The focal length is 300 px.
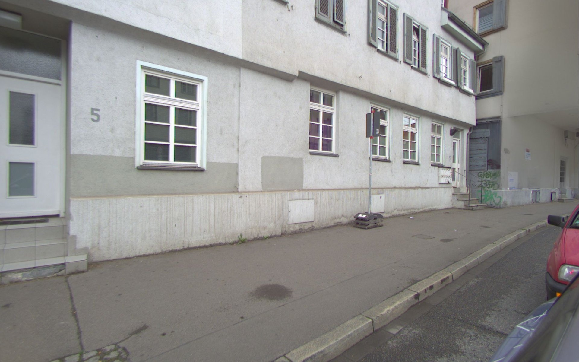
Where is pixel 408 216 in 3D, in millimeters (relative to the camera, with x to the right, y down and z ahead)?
(3935, 1200, 9608)

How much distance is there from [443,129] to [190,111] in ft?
34.9

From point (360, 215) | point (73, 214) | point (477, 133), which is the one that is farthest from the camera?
point (477, 133)

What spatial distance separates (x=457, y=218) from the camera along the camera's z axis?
950cm

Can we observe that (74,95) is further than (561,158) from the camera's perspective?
No

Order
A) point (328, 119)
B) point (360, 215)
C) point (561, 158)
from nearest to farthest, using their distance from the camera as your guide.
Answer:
point (360, 215), point (328, 119), point (561, 158)

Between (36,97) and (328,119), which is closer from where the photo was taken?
(36,97)

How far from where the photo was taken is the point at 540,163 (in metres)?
15.1

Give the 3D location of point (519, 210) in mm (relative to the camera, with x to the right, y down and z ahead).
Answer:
(9388, 1256, 12001)

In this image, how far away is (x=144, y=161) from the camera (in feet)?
16.5

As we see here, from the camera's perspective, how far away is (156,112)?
512cm

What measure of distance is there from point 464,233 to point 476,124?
8.69 metres

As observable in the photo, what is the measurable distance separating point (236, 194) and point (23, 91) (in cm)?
372

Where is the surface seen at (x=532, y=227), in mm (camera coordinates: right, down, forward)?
(6852, 1336, 8302)

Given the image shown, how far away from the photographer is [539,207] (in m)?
13.0

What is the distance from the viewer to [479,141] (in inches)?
558

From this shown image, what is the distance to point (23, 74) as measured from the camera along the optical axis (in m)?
4.63

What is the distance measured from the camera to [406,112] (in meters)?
10.3

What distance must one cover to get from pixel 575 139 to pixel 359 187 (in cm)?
1756

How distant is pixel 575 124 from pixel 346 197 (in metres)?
17.6

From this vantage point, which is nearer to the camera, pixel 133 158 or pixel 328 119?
pixel 133 158

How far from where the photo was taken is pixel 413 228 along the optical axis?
24.9ft

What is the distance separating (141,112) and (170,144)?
2.26 ft
